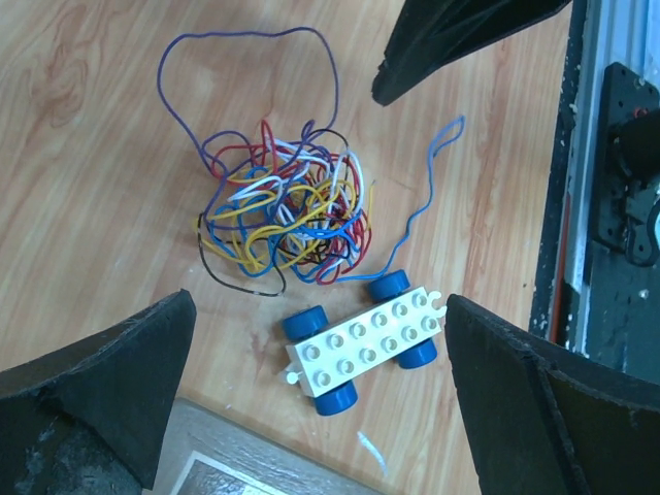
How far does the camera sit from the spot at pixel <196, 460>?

222 millimeters

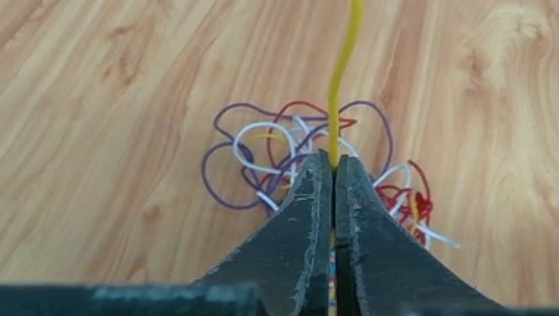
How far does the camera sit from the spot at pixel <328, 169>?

133 millimeters

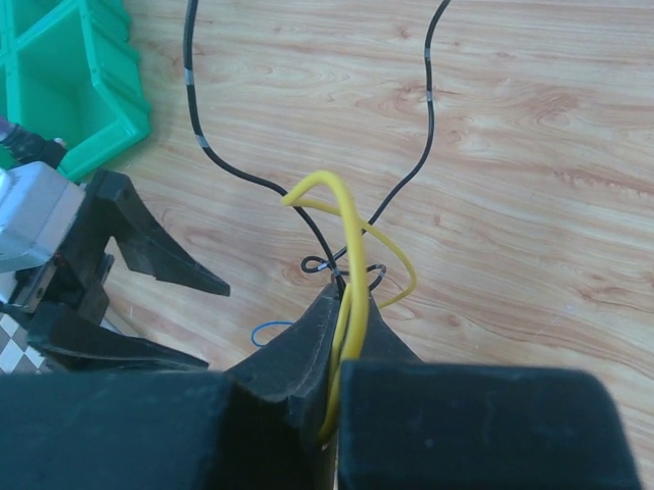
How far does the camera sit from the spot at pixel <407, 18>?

420 millimeters

